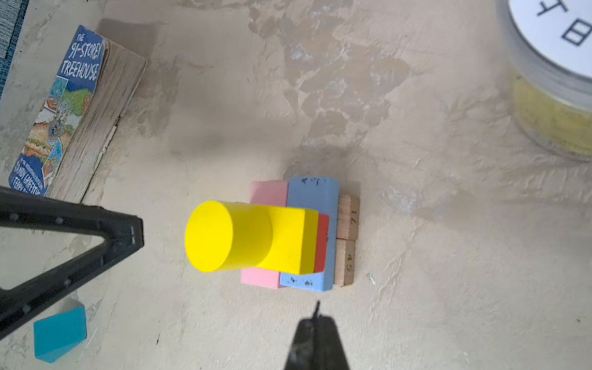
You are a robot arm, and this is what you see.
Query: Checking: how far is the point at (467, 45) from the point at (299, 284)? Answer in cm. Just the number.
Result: 16.8
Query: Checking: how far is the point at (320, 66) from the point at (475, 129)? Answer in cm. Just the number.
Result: 11.8
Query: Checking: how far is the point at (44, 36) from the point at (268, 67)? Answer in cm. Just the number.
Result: 45.0
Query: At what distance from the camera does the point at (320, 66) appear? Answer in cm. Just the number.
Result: 25.5
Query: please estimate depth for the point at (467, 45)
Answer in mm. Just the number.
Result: 201
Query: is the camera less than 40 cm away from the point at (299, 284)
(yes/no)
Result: Yes
